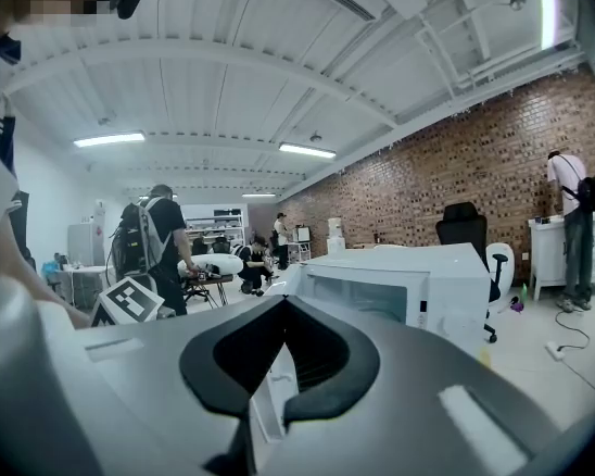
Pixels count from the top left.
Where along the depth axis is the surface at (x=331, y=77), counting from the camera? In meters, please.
1.515 m
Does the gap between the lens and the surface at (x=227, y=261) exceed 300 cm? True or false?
False
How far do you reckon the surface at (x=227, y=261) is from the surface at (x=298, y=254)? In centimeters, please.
368.2 cm
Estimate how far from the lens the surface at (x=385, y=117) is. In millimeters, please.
2155 mm
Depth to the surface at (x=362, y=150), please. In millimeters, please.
3117 mm
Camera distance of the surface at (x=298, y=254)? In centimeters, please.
503.9 cm
